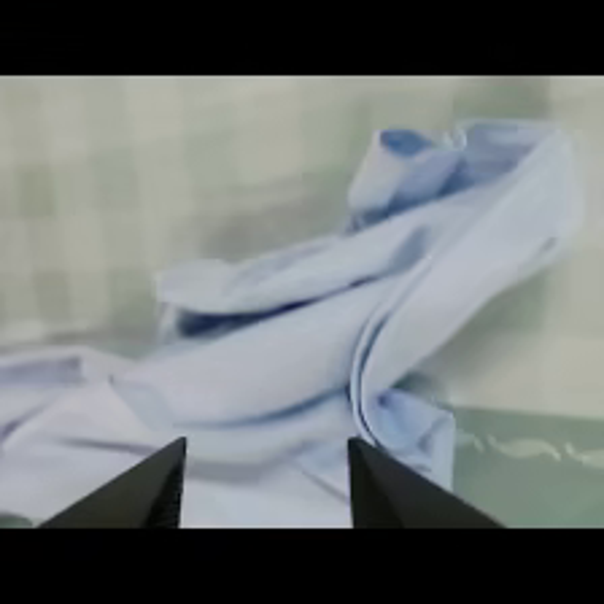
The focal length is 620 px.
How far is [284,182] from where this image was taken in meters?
0.329

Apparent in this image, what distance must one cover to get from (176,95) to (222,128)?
0.120 ft

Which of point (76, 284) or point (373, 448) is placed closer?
point (373, 448)

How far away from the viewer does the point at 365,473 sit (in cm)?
17.1

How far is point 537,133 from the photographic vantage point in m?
0.253

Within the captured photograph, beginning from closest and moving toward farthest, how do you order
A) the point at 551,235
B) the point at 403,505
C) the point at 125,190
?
the point at 403,505 → the point at 551,235 → the point at 125,190

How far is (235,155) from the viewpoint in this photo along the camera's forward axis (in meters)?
0.341

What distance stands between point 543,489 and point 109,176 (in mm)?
307

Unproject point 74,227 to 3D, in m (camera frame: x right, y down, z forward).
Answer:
(-0.129, -0.074, 0.423)

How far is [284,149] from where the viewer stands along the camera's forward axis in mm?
325

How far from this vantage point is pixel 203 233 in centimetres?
36.7

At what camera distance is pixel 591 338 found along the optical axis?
0.877ft

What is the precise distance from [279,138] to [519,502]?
22.1 centimetres

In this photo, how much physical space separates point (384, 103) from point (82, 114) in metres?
0.203

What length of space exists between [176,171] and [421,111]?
0.150 meters

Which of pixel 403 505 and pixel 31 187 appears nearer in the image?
pixel 403 505

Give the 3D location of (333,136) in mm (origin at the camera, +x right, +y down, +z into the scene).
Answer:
(35, -100, 308)

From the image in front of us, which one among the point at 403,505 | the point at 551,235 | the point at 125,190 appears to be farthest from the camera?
the point at 125,190

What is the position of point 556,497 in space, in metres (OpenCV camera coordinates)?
(0.140, 0.077, 0.294)

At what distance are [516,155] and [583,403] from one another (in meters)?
0.113

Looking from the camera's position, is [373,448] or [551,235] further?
[551,235]

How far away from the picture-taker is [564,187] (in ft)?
0.833

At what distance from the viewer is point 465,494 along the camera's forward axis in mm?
317
